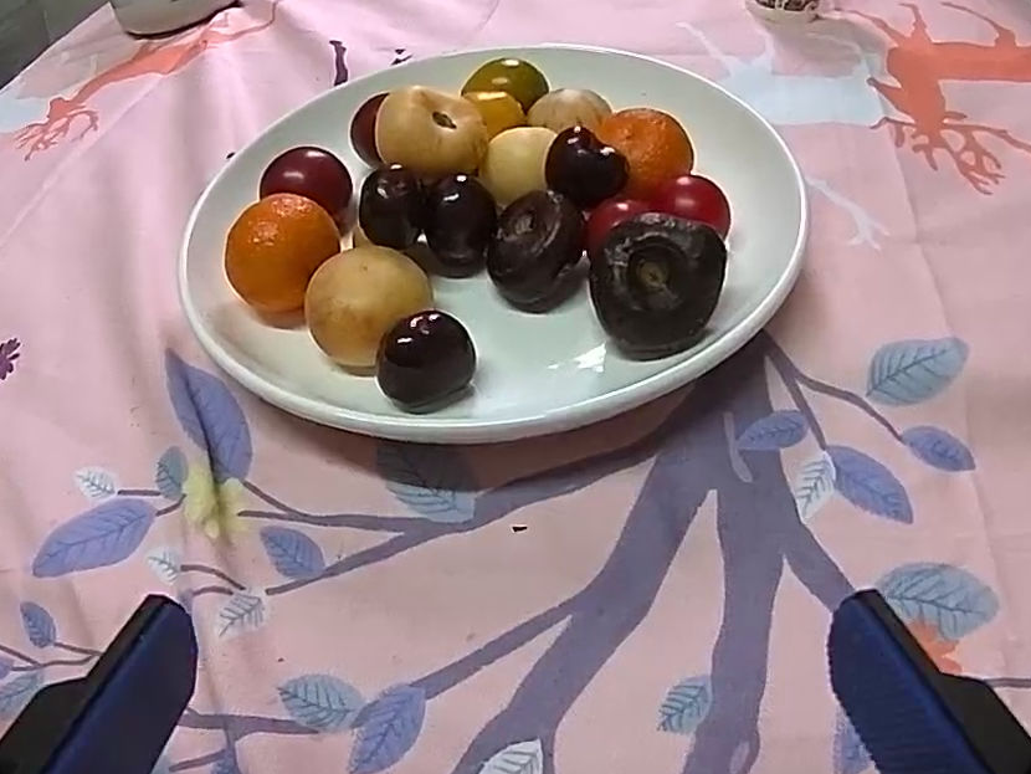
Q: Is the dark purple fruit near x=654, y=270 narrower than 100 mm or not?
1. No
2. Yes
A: 2
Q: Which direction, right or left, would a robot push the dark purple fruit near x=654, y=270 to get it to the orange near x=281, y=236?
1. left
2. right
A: 1
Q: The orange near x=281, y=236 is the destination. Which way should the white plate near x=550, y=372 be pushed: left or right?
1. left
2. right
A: 1
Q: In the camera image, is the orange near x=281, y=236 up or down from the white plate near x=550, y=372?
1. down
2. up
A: 2
